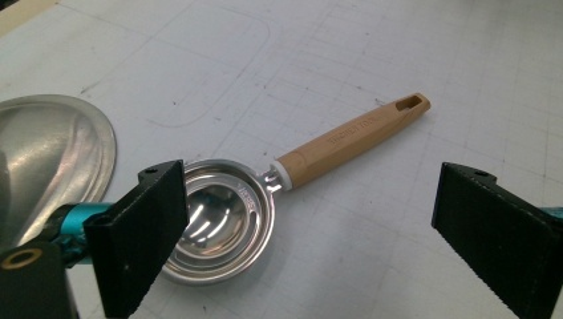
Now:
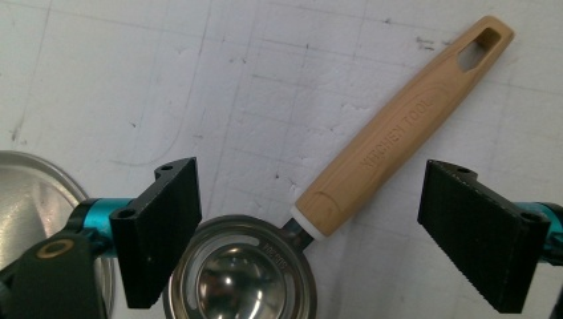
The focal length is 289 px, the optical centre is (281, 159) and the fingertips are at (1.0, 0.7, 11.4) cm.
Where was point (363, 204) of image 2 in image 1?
[322, 172]
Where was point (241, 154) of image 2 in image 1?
[243, 135]
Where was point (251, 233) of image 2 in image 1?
[236, 176]
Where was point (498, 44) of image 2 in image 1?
[420, 104]
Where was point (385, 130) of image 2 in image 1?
[346, 127]
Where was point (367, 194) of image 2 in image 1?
[326, 163]
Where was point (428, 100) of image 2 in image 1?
[375, 118]
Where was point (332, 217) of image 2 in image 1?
[300, 166]
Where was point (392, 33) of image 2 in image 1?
[361, 93]
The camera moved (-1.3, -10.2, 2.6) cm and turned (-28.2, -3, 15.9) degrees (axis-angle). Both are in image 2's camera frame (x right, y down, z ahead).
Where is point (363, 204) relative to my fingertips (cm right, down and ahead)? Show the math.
In image 1: (322, 172)
Lens distortion: small
Without the rotation = (322, 172) rotated by (28.2, 3, -15.9) degrees = (324, 5)
Shift in y = 5 − 204 = -199 px
Pixels from centre = 5 − 159 = -154 px
Depth = (focal length × move down − pixels from centre × move ahead) ÷ shift = (289 × (-10.2) − (-154) × 2.6) ÷ (-199) = (-2947.8 − (-400.4)) ÷ (-199) = -2547.4 ÷ (-199) = 12.8 cm
Right of the camera = (x − centre x) × depth ÷ focal length = (363 − 281) × 12.8 ÷ 289 = 3.6 cm
Down from the camera = (y − centre y) × depth ÷ focal length = (204 − 159) × 12.8 ÷ 289 = 2.0 cm
Offset = (right, down, depth) − fingertips = (3.6, 2.0, 12.8) − (1.0, 0.7, 11.4) = (2.6, 1.3, 1.4) cm
Between the fingers? maybe
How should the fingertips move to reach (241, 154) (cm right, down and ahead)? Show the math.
In image 1: (243, 135)
Lens distortion: small
Without the rotation = (243, 135) rotated by (28.2, 3, -15.9) degrees = (225, -13)
Shift in y = -13 − 154 = -167 px
Pixels from centre = -13 − 159 = -172 px
Depth = (focal length × move down − pixels from centre × move ahead) ÷ shift = (289 × (-10.2) − (-172) × 2.6) ÷ (-167) = (-2947.8 − (-447.2)) ÷ (-167) = -2500.6 ÷ (-167) = 15.0 cm
Right of the camera = (x − centre x) × depth ÷ focal length = (241 − 281) × 15.0 ÷ 289 = -2.1 cm
Down from the camera = (y − centre y) × depth ÷ focal length = (154 − 159) × 15.0 ÷ 289 = -0.3 cm
Offset = (right, down, depth) − fingertips = (-2.1, -0.3, 15.0) − (1.0, 0.7, 11.4) = (-3.1, -1.0, 3.6) cm
Between the fingers? no
